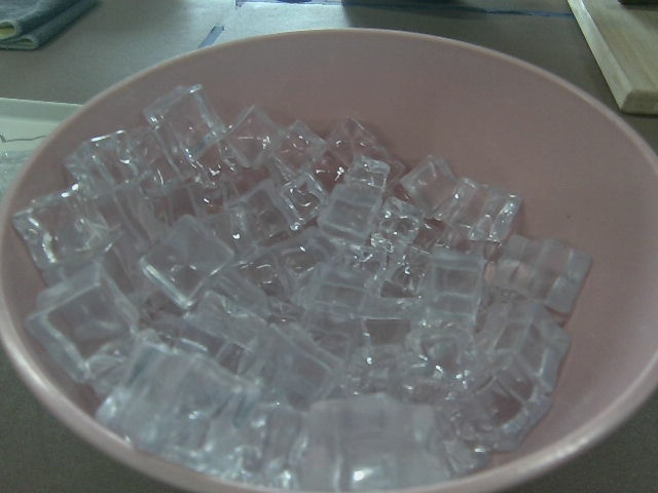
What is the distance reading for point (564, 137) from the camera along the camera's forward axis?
18.5 cm

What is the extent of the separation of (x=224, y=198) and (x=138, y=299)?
69 millimetres

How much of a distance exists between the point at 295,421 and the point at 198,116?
0.491 ft

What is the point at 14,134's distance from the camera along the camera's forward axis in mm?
337

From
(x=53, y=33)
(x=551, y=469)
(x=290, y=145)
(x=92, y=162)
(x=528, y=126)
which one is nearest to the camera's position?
(x=551, y=469)

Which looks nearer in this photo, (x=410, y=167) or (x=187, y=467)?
(x=187, y=467)

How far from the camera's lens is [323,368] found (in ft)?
0.473

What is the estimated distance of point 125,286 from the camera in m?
0.152

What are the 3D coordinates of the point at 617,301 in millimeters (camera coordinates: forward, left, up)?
(149, -90, -16)

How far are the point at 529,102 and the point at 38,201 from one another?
0.183m

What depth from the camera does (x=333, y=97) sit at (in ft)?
0.758

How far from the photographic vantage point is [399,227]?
0.210m

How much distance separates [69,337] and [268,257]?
0.280 feet

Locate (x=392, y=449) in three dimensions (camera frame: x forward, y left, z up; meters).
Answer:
(0.103, -0.013, -0.043)

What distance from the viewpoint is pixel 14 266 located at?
12.6cm

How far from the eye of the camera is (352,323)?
0.177 metres

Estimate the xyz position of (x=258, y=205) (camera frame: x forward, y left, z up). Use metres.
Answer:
(0.205, 0.030, 0.019)

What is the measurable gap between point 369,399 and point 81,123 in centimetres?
14.0

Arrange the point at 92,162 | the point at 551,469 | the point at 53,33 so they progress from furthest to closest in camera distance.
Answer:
1. the point at 53,33
2. the point at 92,162
3. the point at 551,469

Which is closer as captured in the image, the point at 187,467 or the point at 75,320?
the point at 187,467

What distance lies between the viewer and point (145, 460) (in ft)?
0.281

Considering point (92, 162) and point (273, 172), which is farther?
point (273, 172)
